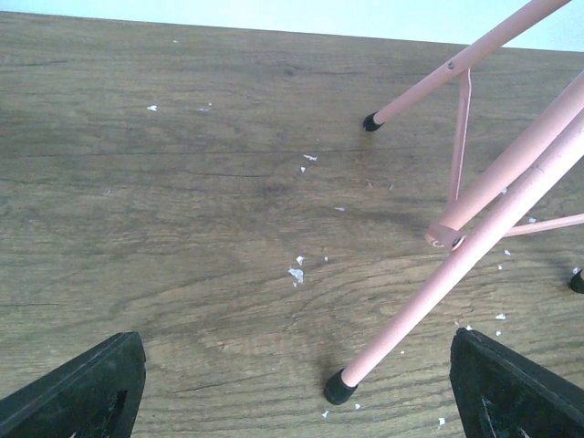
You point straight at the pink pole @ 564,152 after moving 11.6 centimetres right and 3.4 centimetres up.
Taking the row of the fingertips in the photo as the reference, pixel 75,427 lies below it.
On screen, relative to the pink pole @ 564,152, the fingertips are lower.
